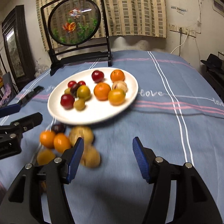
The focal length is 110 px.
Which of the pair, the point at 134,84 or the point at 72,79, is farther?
the point at 72,79

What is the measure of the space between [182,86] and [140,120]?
202mm

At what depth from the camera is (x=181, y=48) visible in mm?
809

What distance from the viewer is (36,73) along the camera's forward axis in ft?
3.60

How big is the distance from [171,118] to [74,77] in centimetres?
33.0

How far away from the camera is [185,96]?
0.805 ft

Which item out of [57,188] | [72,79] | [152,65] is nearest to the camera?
[57,188]

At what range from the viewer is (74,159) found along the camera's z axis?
0.262 ft

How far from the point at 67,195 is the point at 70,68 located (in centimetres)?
53.5

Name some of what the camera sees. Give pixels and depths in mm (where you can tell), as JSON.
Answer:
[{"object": "white plate", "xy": [96, 115]}, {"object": "dark plum", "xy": [58, 128], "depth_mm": 204}]

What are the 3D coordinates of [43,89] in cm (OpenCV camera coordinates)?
(-30.1, -9.8, 38.6)

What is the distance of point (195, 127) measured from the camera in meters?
0.18

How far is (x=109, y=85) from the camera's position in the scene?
26.1 centimetres

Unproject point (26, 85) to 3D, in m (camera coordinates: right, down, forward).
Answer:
(-0.468, -0.146, 0.434)

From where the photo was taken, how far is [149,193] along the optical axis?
0.12 metres

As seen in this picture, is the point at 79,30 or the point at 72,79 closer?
the point at 72,79

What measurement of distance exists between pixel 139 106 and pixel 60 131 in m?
0.19

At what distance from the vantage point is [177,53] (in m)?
0.85
